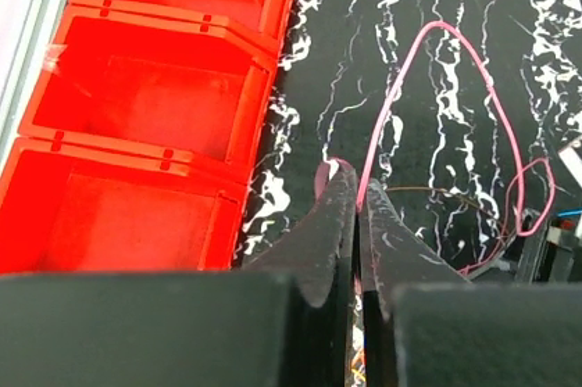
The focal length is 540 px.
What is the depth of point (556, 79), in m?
0.540
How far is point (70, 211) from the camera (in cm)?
47.9
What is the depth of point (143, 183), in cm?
47.9
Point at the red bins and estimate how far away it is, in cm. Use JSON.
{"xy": [159, 60], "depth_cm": 52.3}
